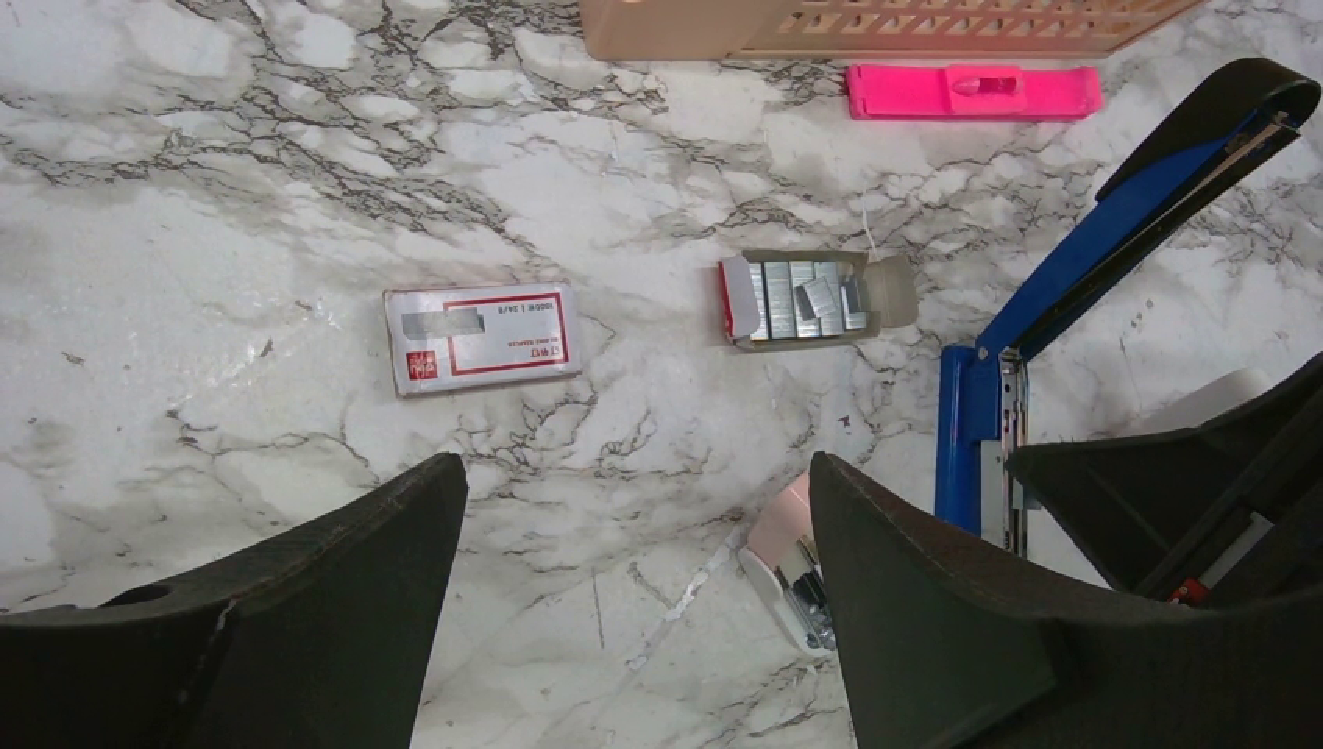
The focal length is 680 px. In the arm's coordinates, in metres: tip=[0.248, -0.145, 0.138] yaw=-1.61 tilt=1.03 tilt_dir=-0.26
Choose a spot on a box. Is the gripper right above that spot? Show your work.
Box: pixel (479, 336)
Going straight down, the gripper lands at: (538, 465)
Offset right in the picture ≈ -0.026 m
Offset up in the picture ≈ 0.047 m
Picture right, in the arm's axes = (cos(yaw), sin(yaw)) = (cos(-1.61), sin(-1.61)) = (-0.039, -0.999)
Picture up, in the arm's axes = (-sin(yaw), cos(yaw)) = (0.999, -0.039)
Move = offset right × picture right + offset up × picture up = -0.026 × (-0.039, -0.999) + 0.047 × (0.999, -0.039) = (0.048, 0.024) m
Goal = tip + move = (0.248, -0.145) + (0.048, 0.024) = (0.296, -0.121) m
Distance to move = √(0.048² + 0.024²) = 0.054 m
Lined up (within 0.02 m)? 0.054 ≥ 0.02, so no
